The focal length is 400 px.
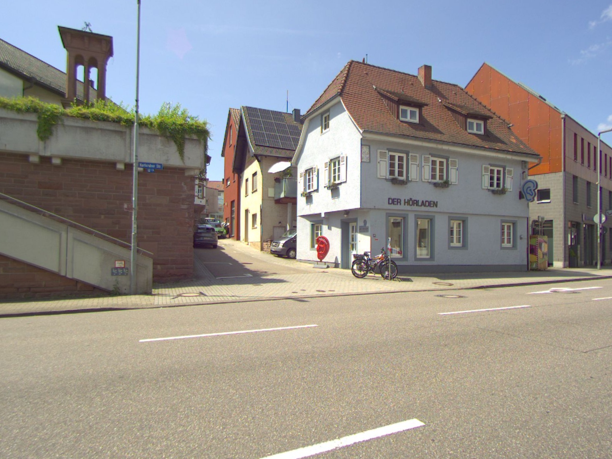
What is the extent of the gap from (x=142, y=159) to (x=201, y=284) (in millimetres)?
4630

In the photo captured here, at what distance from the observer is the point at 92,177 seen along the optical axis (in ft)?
42.4

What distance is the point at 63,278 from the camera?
10178 millimetres

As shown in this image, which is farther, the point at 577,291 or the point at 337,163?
the point at 337,163

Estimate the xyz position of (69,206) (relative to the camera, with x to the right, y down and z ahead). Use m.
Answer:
(-7.77, -0.74, 12.60)

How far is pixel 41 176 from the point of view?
12.2m

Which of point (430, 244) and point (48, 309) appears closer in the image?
point (48, 309)

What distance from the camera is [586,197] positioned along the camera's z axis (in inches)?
1229

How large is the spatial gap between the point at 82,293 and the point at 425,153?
48.9 ft

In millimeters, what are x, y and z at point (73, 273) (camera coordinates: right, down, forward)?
(-6172, 1128, 10134)

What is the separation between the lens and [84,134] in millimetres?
12480

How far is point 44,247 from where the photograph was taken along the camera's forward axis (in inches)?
389

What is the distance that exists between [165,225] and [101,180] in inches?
99.8

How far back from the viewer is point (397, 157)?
58.8ft

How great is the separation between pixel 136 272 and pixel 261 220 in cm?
1767

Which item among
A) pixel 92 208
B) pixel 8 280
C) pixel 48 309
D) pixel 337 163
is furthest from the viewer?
pixel 337 163

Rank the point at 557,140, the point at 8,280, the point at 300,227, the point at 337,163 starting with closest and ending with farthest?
the point at 8,280, the point at 337,163, the point at 300,227, the point at 557,140

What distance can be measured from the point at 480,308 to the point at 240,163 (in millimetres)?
28874

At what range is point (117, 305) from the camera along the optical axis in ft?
29.5

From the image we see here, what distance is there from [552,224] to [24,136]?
95.9 feet

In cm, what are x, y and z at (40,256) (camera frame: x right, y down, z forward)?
(-685, 67, 983)

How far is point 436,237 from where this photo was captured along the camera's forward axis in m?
19.0
